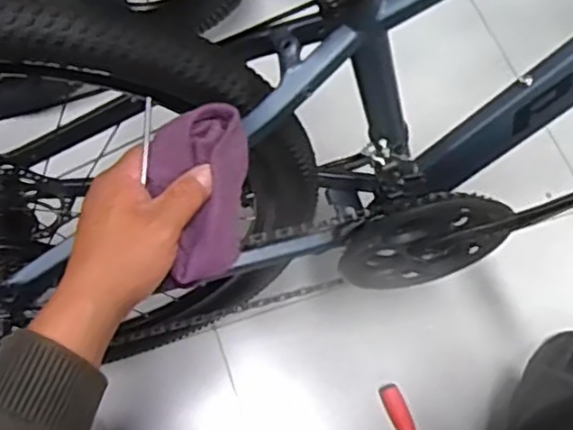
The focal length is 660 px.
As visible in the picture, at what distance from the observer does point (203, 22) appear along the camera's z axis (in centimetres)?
98.4

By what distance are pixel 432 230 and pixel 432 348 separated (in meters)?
0.307

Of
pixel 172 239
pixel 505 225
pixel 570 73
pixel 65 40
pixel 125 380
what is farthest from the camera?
pixel 125 380

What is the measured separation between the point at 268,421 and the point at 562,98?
1.796ft

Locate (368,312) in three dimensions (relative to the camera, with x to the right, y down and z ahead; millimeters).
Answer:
(111, 135, 945)

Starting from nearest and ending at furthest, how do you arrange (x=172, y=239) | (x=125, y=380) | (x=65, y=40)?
(x=65, y=40)
(x=172, y=239)
(x=125, y=380)

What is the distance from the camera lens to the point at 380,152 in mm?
589

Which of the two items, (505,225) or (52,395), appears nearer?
(52,395)

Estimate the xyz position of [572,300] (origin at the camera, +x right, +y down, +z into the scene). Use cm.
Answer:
(39.3, 11.8, 98.3)

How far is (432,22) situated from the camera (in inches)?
43.09

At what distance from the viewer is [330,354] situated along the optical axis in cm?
93.4

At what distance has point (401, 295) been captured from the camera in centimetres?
94.7

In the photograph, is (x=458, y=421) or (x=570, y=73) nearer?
(x=570, y=73)

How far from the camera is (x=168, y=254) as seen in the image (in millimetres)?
425

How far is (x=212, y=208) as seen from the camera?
44.2cm

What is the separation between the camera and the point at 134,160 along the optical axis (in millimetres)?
446

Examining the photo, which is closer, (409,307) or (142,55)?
(142,55)

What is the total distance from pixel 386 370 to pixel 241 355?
0.200 meters

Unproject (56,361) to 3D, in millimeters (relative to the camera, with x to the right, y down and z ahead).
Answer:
(-144, 92, 400)

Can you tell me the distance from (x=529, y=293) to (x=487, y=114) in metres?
0.433

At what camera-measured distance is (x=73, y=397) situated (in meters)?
0.404

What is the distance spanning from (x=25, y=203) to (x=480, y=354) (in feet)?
2.083

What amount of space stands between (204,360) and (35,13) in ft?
2.049
